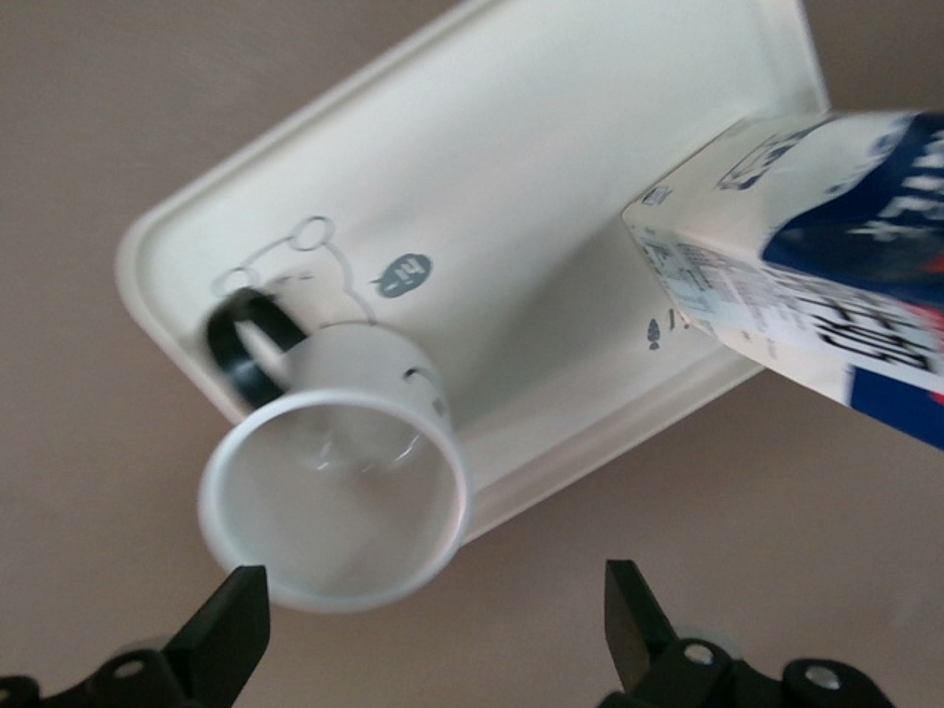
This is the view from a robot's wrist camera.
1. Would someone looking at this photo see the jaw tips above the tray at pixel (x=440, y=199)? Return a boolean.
False.
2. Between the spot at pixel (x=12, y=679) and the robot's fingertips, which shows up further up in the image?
In the image, the robot's fingertips appear further up.
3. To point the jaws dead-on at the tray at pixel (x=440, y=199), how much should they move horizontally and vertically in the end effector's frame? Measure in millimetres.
To center the tray at pixel (x=440, y=199) on the tool axis, the gripper moves 6 mm to the left and 126 mm up.
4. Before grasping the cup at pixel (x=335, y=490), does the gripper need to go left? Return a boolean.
true
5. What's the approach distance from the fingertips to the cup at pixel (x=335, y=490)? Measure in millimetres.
The forward offset of the cup at pixel (x=335, y=490) from the gripper's fingertips along the gripper's axis is 112 mm.
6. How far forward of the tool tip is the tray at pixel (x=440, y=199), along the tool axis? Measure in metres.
Along the tool axis, the tray at pixel (x=440, y=199) sits beyond the tool tip by 0.105 m.
